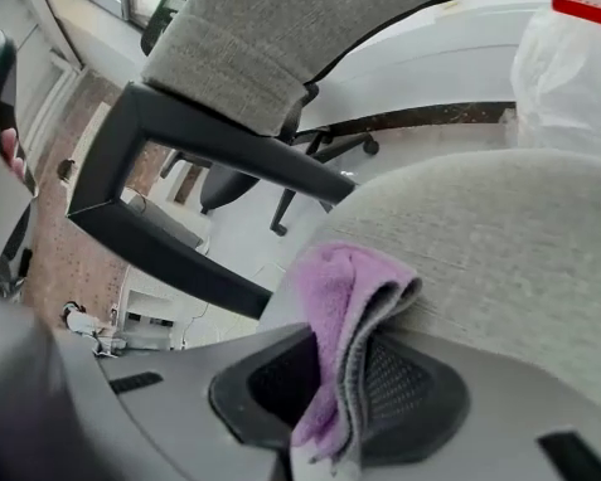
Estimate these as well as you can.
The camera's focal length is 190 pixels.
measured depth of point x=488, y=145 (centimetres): 39
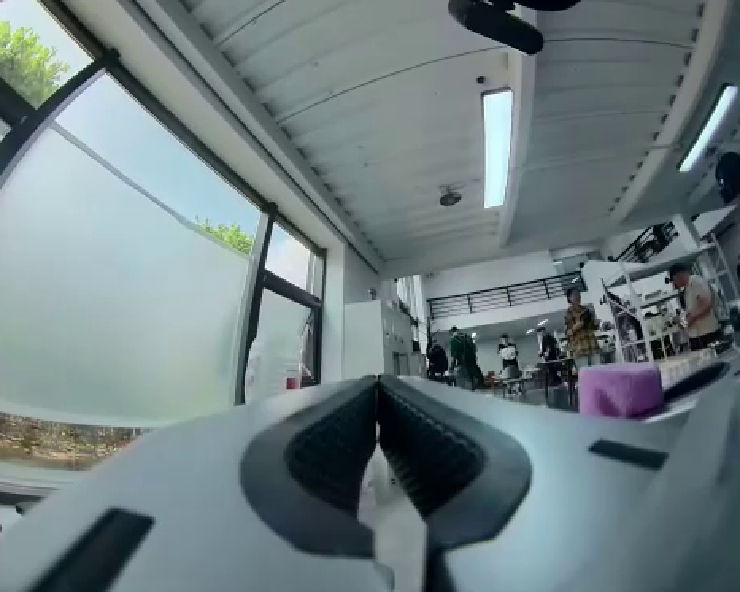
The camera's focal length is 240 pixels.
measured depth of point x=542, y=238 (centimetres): 283
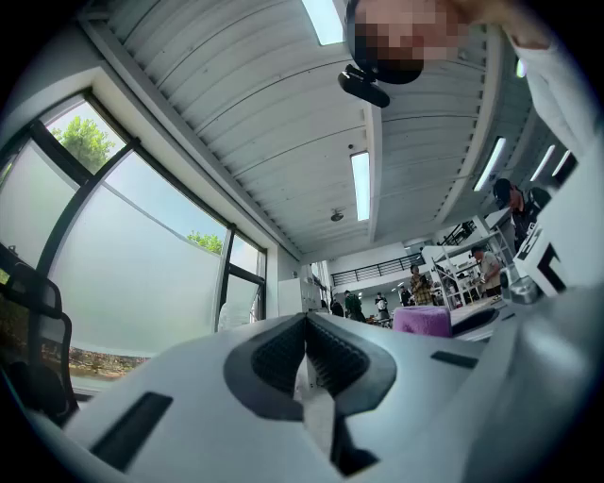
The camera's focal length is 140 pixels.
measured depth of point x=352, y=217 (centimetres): 263
